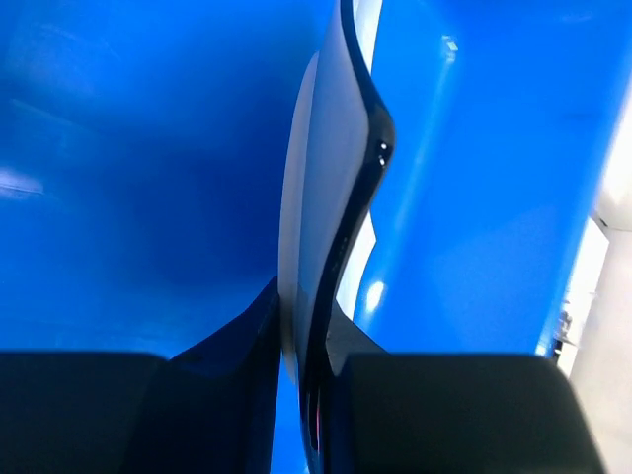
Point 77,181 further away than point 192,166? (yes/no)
no
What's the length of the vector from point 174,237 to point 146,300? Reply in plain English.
Between point 174,237 and point 146,300, the distance is 41 millimeters.
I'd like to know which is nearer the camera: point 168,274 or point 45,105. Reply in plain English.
Between point 168,274 and point 45,105, the lens is nearest to point 45,105.
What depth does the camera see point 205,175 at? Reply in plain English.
The depth of point 205,175 is 237 millimeters.
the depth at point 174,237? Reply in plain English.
The depth of point 174,237 is 232 millimeters.
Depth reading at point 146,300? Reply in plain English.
From the viewpoint of this photo, point 146,300 is 229 millimeters away.
